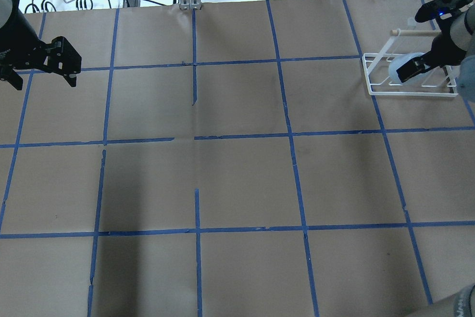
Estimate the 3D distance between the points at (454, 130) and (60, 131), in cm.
102.6
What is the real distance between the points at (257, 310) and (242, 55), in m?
0.671
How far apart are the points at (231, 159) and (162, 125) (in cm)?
20.7
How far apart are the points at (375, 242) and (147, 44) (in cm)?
80.6
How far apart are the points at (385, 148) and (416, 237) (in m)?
0.218
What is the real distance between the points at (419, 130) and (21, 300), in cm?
103.9
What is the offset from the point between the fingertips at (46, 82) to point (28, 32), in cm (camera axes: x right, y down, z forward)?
3.1, -4.2, -12.8
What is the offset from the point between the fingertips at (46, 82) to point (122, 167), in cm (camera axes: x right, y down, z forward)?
7.0, 16.4, 29.8
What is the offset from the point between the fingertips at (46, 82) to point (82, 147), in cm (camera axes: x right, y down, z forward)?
-4.3, 11.4, 33.2
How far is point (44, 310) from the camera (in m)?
0.731
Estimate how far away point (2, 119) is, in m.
0.945
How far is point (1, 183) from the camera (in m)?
0.865
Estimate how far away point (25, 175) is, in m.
0.868
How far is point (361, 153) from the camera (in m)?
0.842
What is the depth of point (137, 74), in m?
0.982
